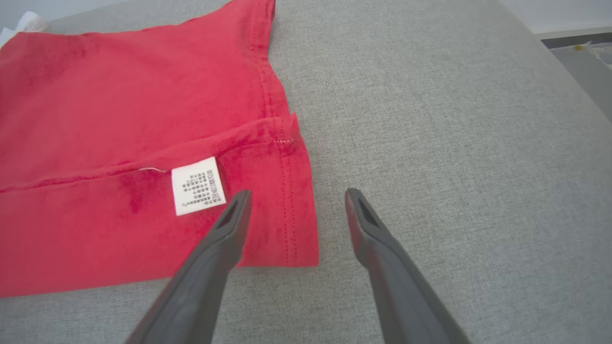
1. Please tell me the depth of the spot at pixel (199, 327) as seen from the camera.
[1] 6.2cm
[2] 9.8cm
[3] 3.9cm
1
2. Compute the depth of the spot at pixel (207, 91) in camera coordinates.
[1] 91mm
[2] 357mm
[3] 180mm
3
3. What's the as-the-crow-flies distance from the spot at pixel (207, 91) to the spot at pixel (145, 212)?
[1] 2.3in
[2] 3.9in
2
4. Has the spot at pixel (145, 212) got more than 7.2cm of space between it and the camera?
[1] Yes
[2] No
1
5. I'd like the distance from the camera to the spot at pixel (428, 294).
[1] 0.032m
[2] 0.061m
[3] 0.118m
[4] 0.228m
2
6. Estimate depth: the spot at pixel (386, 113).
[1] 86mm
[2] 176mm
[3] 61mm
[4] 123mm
2
